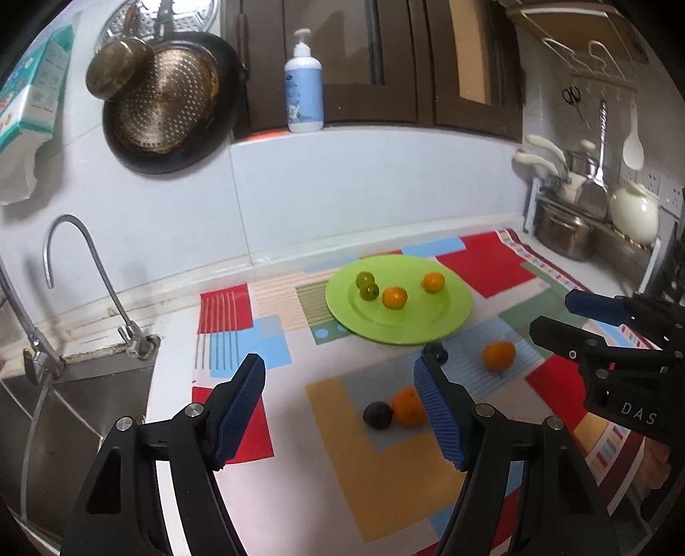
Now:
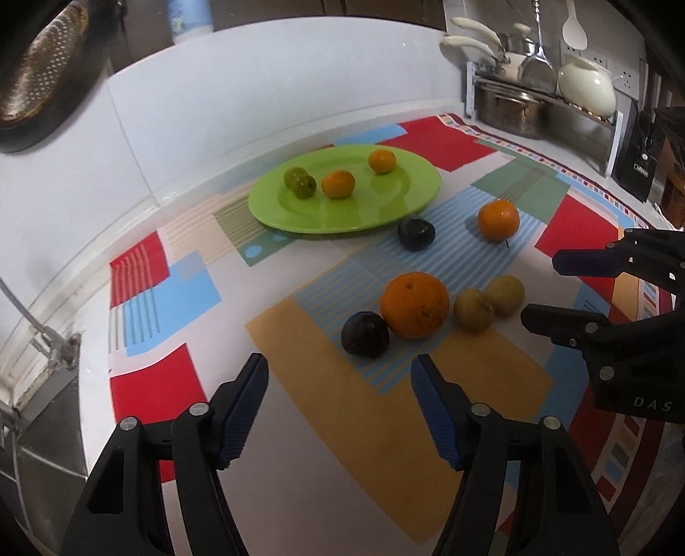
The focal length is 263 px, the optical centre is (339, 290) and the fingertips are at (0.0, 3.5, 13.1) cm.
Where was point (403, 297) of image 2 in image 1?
[405, 401]
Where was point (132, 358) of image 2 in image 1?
[213, 379]
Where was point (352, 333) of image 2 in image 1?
[370, 412]
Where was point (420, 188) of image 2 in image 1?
[454, 315]
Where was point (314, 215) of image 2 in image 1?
[370, 318]
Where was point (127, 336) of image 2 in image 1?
[211, 361]
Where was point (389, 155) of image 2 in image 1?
[439, 278]
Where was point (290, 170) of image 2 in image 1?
[362, 273]
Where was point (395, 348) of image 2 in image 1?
[394, 428]
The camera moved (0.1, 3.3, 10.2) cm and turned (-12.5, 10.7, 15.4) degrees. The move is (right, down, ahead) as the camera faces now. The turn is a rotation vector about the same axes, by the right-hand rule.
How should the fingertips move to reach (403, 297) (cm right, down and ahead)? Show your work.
In image 1: (405, 401)
Lens distortion: too large to triangulate
Depth by eye ≈ 14.3 cm
Right of the camera = (x − centre x) × depth ÷ focal length = (403 − 339) × 14.3 ÷ 263 = 3.5 cm
Down from the camera = (y − centre y) × depth ÷ focal length = (297 − 290) × 14.3 ÷ 263 = 0.4 cm
Offset = (right, down, depth) − fingertips = (3.5, 0.4, 14.3) − (0.0, 3.5, 13.1) = (3.5, -3.1, 1.2) cm
Would closing now pinch that exact spot? no
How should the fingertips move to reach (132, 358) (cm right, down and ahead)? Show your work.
In image 1: (213, 379)
Lens distortion: too large to triangulate
Depth by eye ≈ 16.7 cm
Right of the camera ≈ -17.6 cm
Down from the camera ≈ 5.8 cm
Offset = (right, down, depth) − fingertips = (-17.6, 5.8, 16.7) − (0.0, 3.5, 13.1) = (-17.6, 2.3, 3.6) cm
Would closing now pinch that exact spot? no
